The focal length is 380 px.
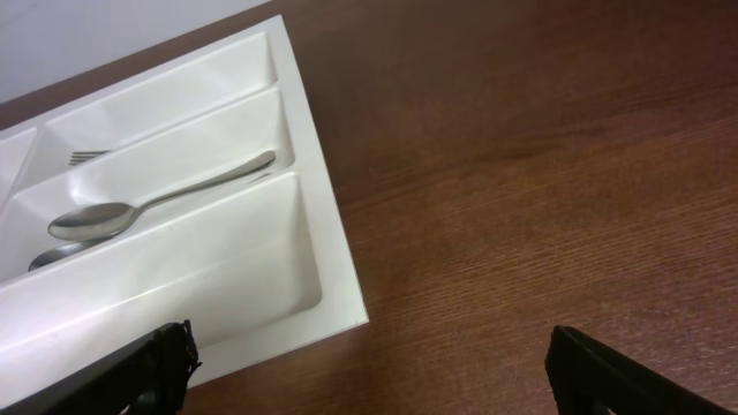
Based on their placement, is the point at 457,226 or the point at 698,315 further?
the point at 457,226

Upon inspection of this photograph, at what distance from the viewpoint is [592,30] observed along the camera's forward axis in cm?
32.0

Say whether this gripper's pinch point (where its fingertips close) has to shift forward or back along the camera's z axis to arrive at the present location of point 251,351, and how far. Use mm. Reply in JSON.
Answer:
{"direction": "forward", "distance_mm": 68}

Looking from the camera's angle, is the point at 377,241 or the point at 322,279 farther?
the point at 377,241

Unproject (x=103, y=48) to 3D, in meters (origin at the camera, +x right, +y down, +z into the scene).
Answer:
(-0.384, -0.230, 0.541)

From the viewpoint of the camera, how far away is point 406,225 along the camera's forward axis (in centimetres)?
24.8

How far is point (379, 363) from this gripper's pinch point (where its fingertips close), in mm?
116

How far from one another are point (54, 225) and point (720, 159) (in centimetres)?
48.2

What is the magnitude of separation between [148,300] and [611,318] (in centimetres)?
28.8

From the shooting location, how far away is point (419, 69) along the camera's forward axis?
349 millimetres

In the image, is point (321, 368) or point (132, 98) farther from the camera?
point (132, 98)

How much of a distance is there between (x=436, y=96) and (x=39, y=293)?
0.32 metres

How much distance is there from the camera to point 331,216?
19.8cm

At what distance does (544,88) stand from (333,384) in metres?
0.26

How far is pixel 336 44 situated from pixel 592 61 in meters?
0.25

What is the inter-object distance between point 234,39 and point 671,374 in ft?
1.34

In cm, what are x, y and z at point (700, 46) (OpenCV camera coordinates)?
(25.0, -11.9, 27.8)

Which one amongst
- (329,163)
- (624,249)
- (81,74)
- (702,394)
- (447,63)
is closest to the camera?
(702,394)

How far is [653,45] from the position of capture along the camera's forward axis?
0.29 metres

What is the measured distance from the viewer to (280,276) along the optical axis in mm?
247

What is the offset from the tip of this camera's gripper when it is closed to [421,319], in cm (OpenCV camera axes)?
(3.1, 2.9, 11.3)

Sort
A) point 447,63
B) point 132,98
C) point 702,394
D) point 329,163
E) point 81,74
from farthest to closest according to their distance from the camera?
1. point 81,74
2. point 132,98
3. point 447,63
4. point 329,163
5. point 702,394

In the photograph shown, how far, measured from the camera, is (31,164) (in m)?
0.34

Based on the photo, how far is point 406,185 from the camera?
0.27 m

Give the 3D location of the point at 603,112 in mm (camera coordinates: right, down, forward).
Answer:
(169, -66, 263)

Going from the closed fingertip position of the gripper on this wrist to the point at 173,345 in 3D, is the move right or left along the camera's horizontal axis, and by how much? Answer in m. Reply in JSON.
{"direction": "left", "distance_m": 0.045}

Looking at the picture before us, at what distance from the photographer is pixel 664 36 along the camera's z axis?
0.29m
